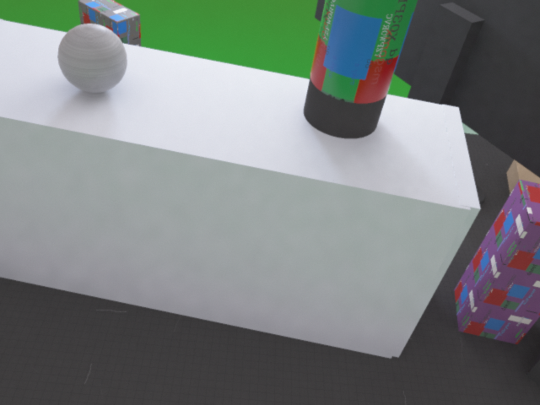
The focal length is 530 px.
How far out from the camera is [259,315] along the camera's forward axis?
0.599m

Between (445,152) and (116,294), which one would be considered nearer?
(445,152)

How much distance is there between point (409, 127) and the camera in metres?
0.537

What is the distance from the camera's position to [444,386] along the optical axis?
59.8cm

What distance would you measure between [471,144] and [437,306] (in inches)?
15.95

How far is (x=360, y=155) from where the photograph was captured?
491 millimetres

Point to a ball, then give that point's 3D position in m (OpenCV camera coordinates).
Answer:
(92, 58), at (-0.157, -0.127, 0.467)

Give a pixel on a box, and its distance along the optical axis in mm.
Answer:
(526, 261), 562 mm

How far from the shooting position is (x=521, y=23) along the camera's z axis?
2.076 ft

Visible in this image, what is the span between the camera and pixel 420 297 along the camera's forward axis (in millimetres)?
538

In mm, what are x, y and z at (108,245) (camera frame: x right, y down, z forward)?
(-171, 46, 559)

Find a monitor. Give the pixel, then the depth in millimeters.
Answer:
(530, 85), 647 millimeters

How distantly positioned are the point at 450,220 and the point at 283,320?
0.228m

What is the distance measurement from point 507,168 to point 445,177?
1.690 feet

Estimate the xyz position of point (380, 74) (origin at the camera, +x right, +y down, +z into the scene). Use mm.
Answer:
(97, -113, 466)

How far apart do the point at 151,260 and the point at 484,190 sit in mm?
578

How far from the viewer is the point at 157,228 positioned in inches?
20.83

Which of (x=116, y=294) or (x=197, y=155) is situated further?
(x=116, y=294)

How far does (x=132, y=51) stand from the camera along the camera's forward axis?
1.900ft
